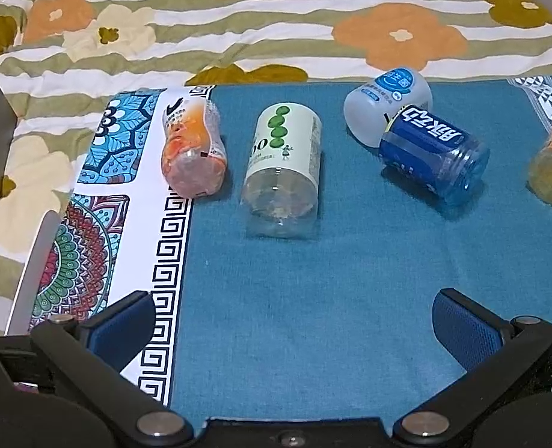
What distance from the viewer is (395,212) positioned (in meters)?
0.394

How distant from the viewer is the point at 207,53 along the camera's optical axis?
90.3cm

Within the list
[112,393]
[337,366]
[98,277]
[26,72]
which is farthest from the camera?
[26,72]

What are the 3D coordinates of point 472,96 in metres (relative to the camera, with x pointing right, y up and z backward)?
(0.236, 0.152, -0.489)

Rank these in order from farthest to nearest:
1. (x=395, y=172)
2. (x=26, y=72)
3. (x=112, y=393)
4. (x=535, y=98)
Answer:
(x=26, y=72) > (x=535, y=98) > (x=395, y=172) > (x=112, y=393)

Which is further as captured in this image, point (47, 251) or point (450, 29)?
point (450, 29)

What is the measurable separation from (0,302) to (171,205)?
427mm

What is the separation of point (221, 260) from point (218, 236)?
25 mm

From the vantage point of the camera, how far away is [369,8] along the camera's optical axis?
94.9 cm

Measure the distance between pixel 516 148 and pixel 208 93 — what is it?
35.6 centimetres

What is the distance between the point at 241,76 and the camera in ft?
2.755

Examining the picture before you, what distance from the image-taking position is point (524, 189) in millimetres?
400

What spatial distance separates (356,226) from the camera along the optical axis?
38.9 centimetres

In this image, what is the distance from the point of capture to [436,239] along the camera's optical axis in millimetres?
374

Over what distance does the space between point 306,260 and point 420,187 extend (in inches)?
5.26

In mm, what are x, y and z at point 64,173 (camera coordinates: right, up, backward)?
(-366, 81, -712)

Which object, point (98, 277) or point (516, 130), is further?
point (516, 130)

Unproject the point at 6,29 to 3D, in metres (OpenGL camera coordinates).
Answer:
(-0.796, 0.548, -1.052)

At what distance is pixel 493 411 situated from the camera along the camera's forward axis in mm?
67

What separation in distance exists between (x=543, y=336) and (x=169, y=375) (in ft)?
0.938

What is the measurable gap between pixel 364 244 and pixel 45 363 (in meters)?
0.317

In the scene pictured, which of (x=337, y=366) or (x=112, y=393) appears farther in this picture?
(x=337, y=366)

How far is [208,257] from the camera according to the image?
37.9 centimetres
